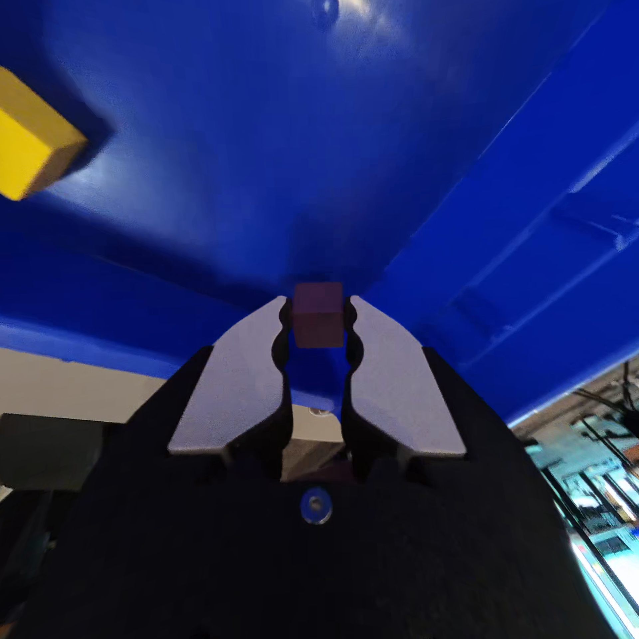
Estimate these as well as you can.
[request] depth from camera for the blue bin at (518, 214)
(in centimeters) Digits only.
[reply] 11.2
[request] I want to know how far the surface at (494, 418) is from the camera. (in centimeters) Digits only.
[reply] 7.0
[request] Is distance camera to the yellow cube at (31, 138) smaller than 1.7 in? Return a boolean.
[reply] false
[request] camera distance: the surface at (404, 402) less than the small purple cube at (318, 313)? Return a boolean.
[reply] true
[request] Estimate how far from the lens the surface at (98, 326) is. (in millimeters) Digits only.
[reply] 109
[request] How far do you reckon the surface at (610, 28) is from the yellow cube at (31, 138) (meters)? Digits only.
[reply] 0.207
